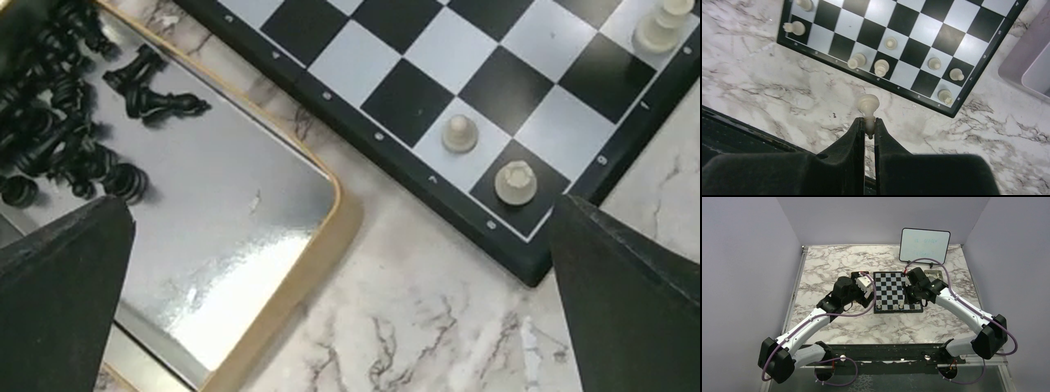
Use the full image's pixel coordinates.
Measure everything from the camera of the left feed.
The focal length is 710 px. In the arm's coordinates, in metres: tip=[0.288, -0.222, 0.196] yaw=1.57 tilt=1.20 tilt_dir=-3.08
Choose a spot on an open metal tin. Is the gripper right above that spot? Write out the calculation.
Open metal tin: at (200, 229)
Spot straight below the gripper: (414, 291)
Error right in the picture: about -0.101 m
Error up in the picture: about 0.030 m
Picture right, in the arm's axes = (cos(yaw), sin(yaw)) = (cos(1.57), sin(1.57)) = (0.001, 1.000)
Picture up, in the arm's axes = (-sin(yaw), cos(yaw)) = (-1.000, 0.001)
Move = error right * picture right + error up * picture up = -0.101 * (0.001, 1.000) + 0.030 * (-1.000, 0.001) = (-0.030, -0.101) m
Goal = tip + move = (0.288, -0.222) + (-0.030, -0.101) = (0.258, -0.323) m
Length of the move = sqrt((-0.030)^2 + (-0.101)^2) = 0.105 m
Lined up (within 0.02 m)? 0.105 >= 0.02, so no
